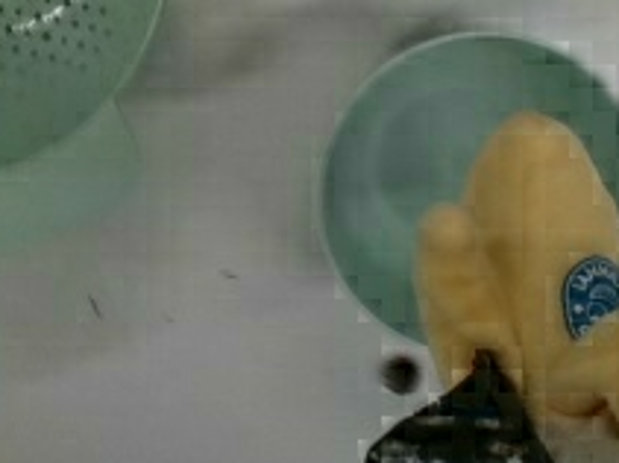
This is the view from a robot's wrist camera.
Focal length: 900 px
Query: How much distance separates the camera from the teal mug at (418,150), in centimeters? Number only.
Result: 39.2
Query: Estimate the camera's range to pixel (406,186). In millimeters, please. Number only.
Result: 392
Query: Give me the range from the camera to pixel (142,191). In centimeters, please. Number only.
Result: 43.0
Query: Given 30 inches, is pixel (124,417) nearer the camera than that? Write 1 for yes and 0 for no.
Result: 1
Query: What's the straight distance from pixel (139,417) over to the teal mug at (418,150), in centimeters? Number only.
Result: 17.0
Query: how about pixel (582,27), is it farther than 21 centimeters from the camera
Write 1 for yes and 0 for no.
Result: 1
